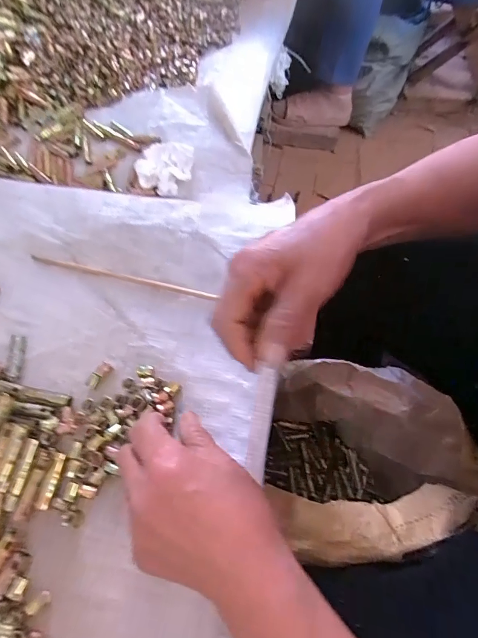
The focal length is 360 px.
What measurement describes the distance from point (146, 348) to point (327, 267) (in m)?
0.184

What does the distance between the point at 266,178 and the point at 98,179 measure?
743 mm

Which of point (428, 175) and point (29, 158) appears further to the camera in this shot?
point (29, 158)

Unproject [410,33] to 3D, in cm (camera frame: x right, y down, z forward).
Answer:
(52.0, -86.5, 109.8)

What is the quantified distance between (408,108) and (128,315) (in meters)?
1.299

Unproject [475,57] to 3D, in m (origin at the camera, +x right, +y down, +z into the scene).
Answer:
(0.826, -0.915, 1.266)

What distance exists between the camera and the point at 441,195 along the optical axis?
0.287 m

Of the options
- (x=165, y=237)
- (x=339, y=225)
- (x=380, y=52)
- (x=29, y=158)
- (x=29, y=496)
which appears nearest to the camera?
(x=339, y=225)

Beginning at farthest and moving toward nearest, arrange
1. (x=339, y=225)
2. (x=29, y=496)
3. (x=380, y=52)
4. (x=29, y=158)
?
1. (x=380, y=52)
2. (x=29, y=158)
3. (x=29, y=496)
4. (x=339, y=225)

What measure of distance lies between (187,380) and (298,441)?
10.64 inches

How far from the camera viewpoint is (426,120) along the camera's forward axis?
4.082ft

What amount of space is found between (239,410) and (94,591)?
0.161 m

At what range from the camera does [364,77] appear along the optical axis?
3.627 feet

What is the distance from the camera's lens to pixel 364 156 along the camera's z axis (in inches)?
47.83

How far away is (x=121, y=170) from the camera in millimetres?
443

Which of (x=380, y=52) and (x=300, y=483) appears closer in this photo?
(x=300, y=483)

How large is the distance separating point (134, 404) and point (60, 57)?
0.496 metres

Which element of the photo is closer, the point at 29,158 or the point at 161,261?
the point at 161,261

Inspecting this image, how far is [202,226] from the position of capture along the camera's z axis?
0.364m

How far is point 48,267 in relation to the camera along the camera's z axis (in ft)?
1.204

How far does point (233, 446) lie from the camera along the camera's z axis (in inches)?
11.53

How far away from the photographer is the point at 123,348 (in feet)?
1.091

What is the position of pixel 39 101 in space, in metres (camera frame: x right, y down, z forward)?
(-0.268, -0.290, 0.485)
